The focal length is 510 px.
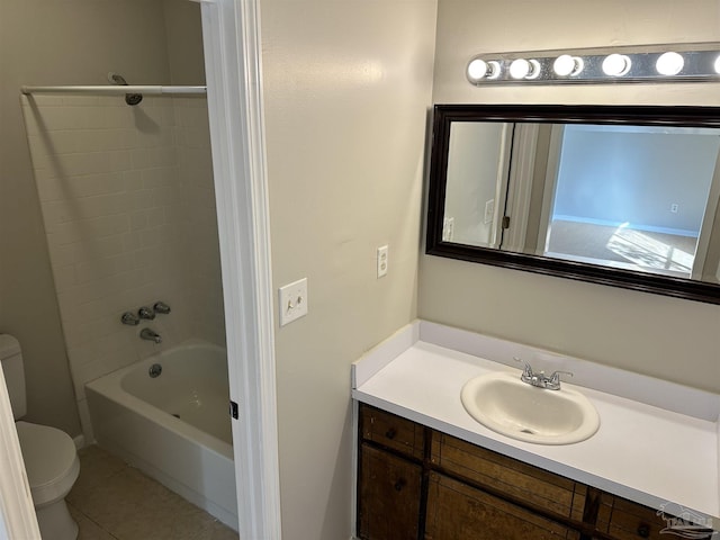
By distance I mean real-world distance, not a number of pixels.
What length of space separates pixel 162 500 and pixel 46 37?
214 cm

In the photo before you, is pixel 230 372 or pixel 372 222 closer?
pixel 230 372

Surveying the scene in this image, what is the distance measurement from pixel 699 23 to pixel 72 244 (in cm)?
263

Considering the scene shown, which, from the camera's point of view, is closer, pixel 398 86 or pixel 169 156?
pixel 398 86

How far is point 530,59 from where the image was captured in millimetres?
1682

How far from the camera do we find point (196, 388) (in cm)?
307

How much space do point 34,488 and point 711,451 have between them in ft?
7.74

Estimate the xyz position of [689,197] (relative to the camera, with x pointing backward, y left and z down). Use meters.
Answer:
(-1.55, -1.01, -0.22)

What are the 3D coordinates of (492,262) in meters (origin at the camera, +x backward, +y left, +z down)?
(-1.93, -0.51, -0.03)

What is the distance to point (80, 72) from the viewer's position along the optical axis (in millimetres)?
2340

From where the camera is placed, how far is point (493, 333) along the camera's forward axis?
2.03 m

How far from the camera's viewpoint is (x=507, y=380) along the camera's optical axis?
1.88m

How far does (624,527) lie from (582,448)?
224mm

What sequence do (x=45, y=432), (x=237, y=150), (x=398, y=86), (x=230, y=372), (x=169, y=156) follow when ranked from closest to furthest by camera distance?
(x=237, y=150) < (x=230, y=372) < (x=398, y=86) < (x=45, y=432) < (x=169, y=156)

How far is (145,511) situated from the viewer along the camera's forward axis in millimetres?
2312

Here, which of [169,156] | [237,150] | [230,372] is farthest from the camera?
[169,156]

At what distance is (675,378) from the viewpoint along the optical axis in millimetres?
1705

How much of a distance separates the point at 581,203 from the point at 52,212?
2265mm

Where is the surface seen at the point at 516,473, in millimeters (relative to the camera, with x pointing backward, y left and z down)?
(-1563, -485, 627)

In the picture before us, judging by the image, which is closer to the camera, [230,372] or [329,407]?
[230,372]

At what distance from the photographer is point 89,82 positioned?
2.39 metres

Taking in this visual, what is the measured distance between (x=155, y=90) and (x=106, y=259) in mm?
1012

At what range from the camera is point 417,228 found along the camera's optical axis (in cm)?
205
